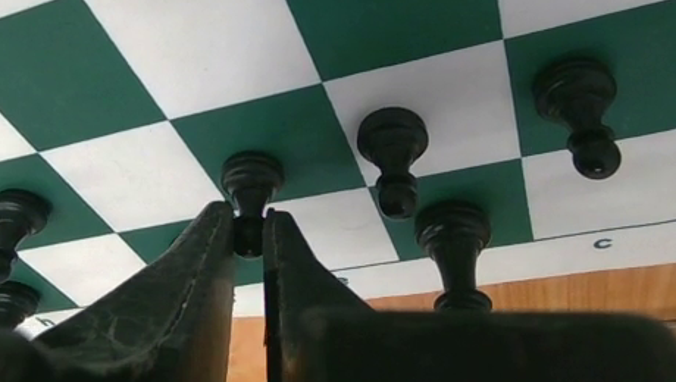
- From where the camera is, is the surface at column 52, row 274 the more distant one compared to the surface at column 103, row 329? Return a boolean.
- True
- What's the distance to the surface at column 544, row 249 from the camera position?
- 184 millimeters.
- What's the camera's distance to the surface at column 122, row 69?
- 128 millimeters.
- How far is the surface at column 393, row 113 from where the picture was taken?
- 138 millimeters.
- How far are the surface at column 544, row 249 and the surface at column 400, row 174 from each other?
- 69 millimeters.
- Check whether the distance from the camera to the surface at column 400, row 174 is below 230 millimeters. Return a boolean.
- True
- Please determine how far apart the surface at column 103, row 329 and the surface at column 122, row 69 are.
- 71 millimeters.
